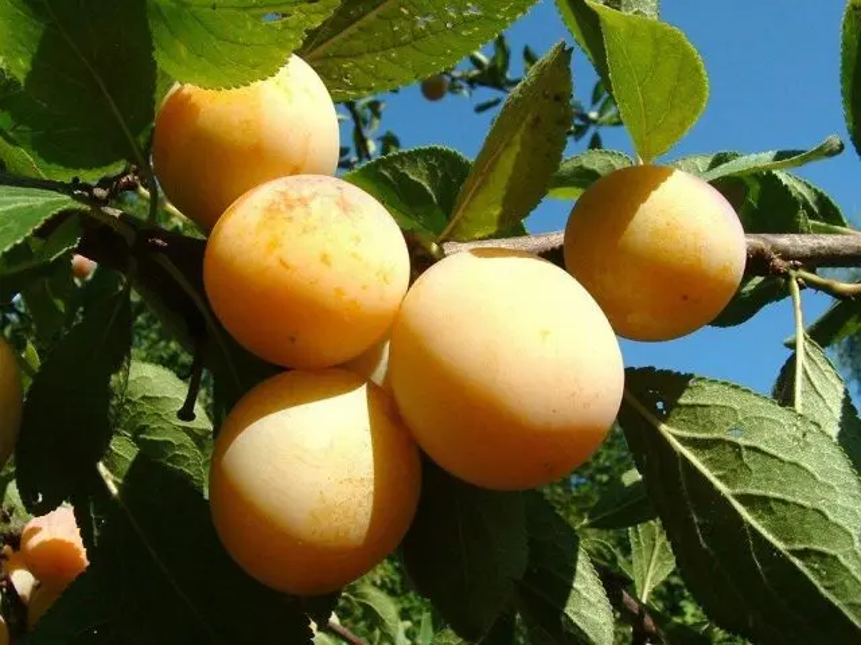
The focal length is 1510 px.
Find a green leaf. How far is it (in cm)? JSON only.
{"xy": [71, 406], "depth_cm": 23.6}
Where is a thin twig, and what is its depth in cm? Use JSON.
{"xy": [193, 384], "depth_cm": 24.1}
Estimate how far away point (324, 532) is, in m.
0.206
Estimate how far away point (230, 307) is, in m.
0.212
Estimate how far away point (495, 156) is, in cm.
22.7
